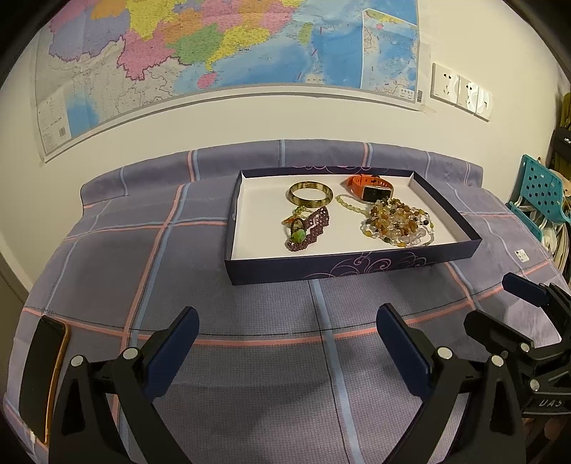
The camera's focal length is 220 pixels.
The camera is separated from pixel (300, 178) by 12.7 in.
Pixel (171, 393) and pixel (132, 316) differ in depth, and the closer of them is pixel (171, 393).
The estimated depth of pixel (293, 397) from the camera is 4.8 in.
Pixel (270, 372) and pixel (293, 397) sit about 1.0 in from each other.
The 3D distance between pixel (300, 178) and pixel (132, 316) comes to 11.3 in.
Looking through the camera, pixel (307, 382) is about 5.1 in away.
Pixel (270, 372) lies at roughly 5.3 in from the camera.
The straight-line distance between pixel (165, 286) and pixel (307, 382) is 6.1 in.
